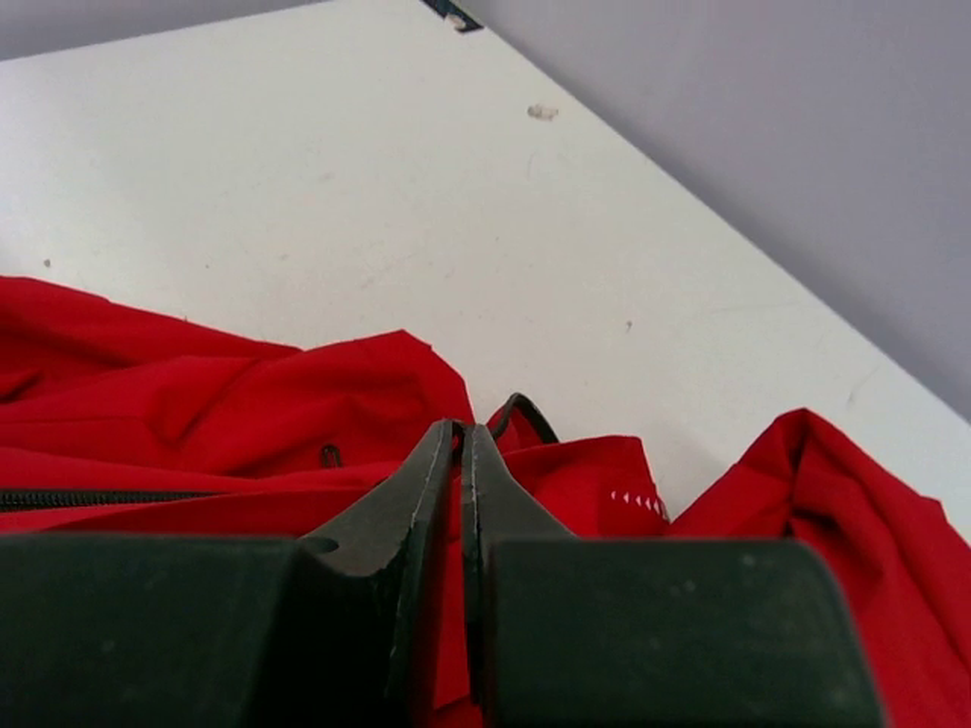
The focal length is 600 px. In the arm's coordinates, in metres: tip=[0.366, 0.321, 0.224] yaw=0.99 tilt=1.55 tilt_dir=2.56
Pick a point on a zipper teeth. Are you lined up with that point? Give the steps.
Zipper teeth: pixel (11, 499)
Spot straight below the gripper: (407, 639)
Gap right in the picture ≈ -0.164 m
Gap up in the picture ≈ 0.024 m
Picture right, in the arm's axes = (cos(yaw), sin(yaw)) = (cos(0.99), sin(0.99)) = (0.549, 0.836)
Picture up, in the arm's axes = (-sin(yaw), cos(yaw)) = (-0.836, 0.549)
Move = gap right × picture right + gap up × picture up = -0.164 × (0.549, 0.836) + 0.024 × (-0.836, 0.549) = (-0.110, -0.124) m
Target = tip + move = (0.366, 0.321) + (-0.110, -0.124) = (0.256, 0.197) m
Distance to move = √((-0.110)² + (-0.124)²) = 0.166 m
Lined up (within 0.02 m)? 0.166 ≥ 0.02, so no
